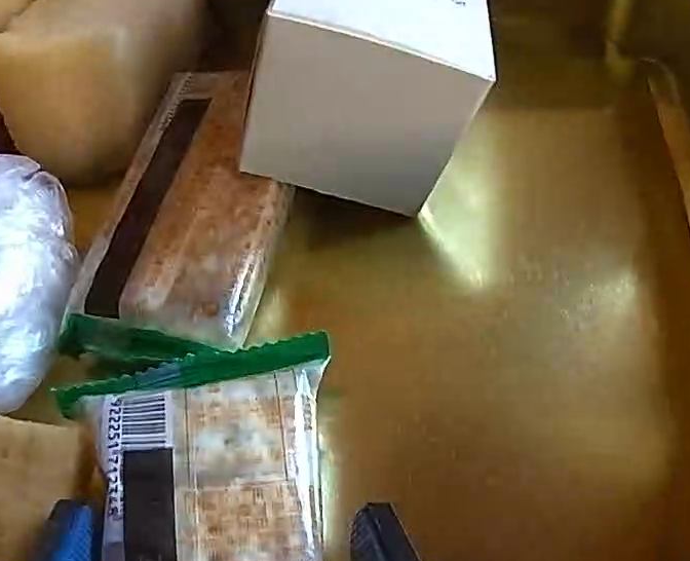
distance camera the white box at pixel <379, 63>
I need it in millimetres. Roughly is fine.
130
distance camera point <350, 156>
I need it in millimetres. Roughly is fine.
154
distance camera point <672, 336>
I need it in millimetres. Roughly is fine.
153
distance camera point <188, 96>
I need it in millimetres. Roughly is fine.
186
